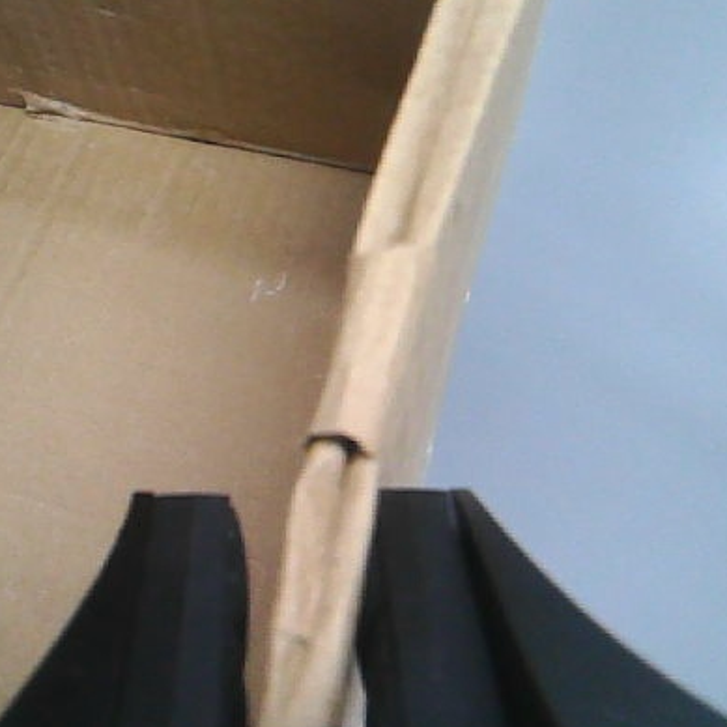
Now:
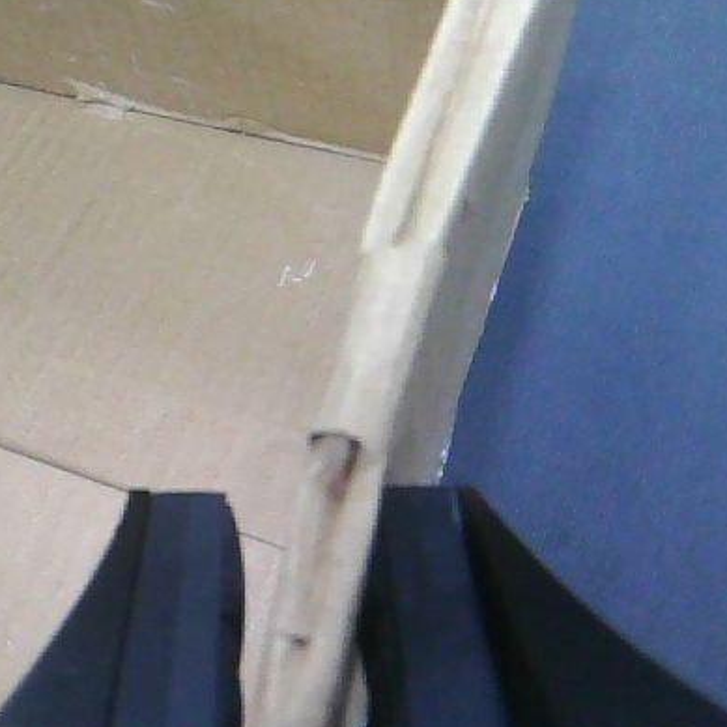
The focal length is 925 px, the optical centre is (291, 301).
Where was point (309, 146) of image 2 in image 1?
[272, 150]
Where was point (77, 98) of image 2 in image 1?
[26, 108]
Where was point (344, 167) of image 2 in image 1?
[308, 174]
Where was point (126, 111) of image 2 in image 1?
[79, 121]
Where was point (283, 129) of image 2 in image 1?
[244, 134]
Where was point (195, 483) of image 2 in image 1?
hidden
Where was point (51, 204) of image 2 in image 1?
[7, 220]
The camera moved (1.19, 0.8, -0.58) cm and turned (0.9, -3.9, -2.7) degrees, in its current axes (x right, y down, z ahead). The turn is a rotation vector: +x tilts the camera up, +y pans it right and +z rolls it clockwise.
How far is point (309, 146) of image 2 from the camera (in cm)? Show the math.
Match in image 1: (272, 150)
Lens distortion: small
Without the rotation = (272, 150) rotated by (-0.9, 3.9, 2.7) degrees = (342, 165)
Parallax in x = 342 − 309 = 33 px
Pixels from centre = 342 − 291 = 51 px
Depth = (focal length × move right − pixels from centre × move ahead) ÷ parallax = (925 × 1.19 − 51 × (-0.58)) ÷ 33 = (1100.75 − (-29.58)) ÷ 33 = 1130.33 ÷ 33 = 34.3 cm
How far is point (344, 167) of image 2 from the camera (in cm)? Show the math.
Match in image 1: (308, 174)
Lens distortion: small
Without the rotation = (308, 174) rotated by (-0.9, 3.9, 2.7) degrees = (377, 191)
Parallax in x = 377 − 344 = 33 px
Pixels from centre = 377 − 291 = 86 px
Depth = (focal length × move right − pixels from centre × move ahead) ÷ parallax = (925 × 1.19 − 86 × (-0.58)) ÷ 33 = (1100.75 − (-49.88)) ÷ 33 = 1150.63 ÷ 33 = 34.9 cm
